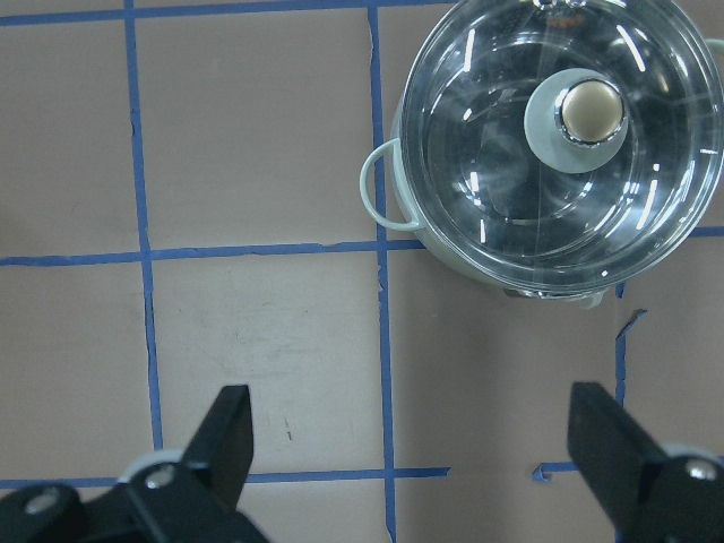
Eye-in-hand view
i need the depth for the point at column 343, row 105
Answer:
20.6 inches
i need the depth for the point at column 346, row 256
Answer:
21.0 inches
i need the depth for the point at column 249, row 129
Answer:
20.6 inches
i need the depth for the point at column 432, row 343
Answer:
21.2 inches
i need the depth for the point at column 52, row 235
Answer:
20.9 inches
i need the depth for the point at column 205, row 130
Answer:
20.6 inches
